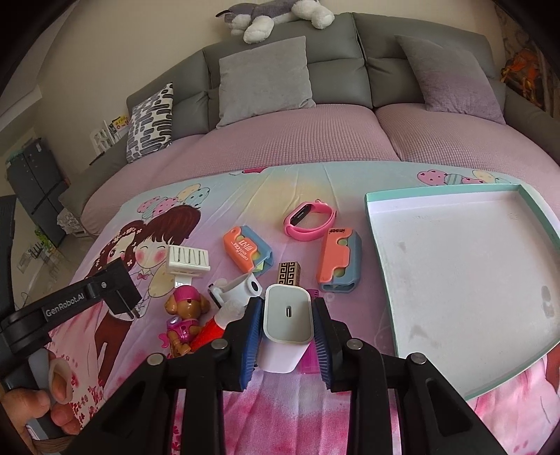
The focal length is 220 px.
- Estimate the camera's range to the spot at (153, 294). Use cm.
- 25.9 centimetres
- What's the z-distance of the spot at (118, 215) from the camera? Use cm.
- 47.0 centimetres
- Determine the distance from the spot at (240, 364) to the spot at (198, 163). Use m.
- 0.603 metres
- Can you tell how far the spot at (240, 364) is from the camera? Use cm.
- 6.9 centimetres
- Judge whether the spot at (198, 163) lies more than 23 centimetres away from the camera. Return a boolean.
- true
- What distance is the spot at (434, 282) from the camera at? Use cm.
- 17.2 centimetres
